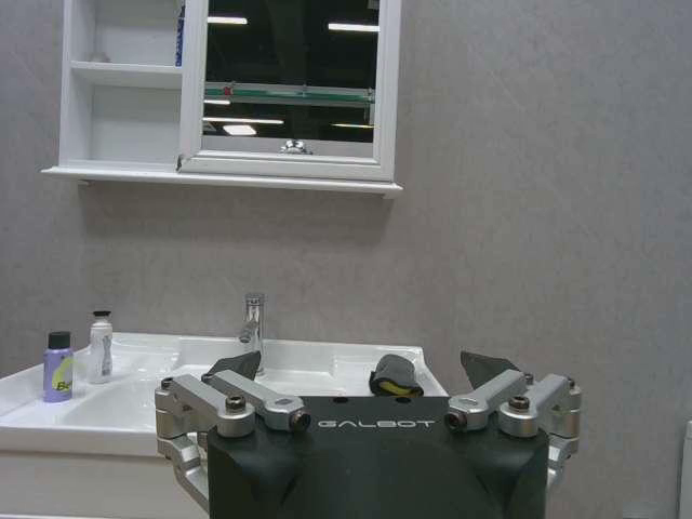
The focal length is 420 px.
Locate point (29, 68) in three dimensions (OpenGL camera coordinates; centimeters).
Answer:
(-77.6, 48.5, -103.8)

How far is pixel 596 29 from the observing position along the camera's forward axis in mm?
1051

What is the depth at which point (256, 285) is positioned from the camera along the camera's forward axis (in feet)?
3.460

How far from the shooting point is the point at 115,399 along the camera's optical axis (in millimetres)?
824

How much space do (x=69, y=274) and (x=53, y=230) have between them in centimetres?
11.6

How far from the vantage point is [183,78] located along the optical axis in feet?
3.058

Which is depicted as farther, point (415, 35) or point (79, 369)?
point (415, 35)

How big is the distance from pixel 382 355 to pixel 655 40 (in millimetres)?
1050

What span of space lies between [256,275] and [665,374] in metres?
1.077

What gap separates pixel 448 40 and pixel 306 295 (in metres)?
0.731

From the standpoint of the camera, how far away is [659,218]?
1.064 meters

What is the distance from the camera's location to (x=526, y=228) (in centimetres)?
106.3

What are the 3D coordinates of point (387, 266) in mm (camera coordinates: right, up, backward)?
(116, -9, -1059)

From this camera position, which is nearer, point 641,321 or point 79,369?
point 79,369

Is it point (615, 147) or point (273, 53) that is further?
point (615, 147)

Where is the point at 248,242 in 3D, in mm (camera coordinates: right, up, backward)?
(-232, 51, -1051)

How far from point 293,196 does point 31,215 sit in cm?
65.9

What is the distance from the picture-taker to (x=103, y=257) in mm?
1048

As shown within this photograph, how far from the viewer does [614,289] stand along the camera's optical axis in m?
1.068

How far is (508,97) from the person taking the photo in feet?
3.455

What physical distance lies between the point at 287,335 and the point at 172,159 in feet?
1.714
